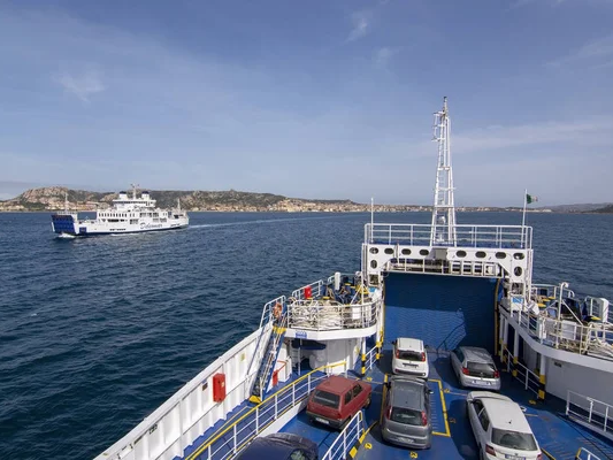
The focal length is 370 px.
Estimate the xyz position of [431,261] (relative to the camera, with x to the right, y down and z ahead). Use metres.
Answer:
(5.90, 1.51, 17.59)

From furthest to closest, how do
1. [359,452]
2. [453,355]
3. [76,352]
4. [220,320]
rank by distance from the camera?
[220,320] > [76,352] > [453,355] > [359,452]

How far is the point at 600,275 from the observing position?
5195 centimetres

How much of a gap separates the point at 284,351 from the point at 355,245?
218 feet

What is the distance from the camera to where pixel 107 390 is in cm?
1909

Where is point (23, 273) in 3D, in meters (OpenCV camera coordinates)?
(-39.62, 6.08, 50.01)

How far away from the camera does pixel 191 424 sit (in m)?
9.93

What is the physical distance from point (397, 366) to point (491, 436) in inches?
181

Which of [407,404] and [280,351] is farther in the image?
[280,351]

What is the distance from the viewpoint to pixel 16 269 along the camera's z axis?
2052 inches

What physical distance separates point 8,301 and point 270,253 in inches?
1586

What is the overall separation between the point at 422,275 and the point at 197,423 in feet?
37.8

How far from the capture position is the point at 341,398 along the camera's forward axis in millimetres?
10774

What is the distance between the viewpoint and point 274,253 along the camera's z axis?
68.4 m

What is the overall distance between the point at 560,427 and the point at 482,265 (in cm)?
690

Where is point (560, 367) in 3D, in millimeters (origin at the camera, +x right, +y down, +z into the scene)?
(8696, 4722, 12918)

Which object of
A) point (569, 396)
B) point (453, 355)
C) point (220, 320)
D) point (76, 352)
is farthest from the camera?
point (220, 320)

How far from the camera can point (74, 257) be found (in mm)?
65541

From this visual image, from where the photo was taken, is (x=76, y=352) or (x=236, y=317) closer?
(x=76, y=352)

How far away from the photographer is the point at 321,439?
1051cm

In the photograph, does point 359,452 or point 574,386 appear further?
point 574,386

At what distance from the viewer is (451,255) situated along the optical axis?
16.4 meters

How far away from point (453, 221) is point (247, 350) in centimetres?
1181
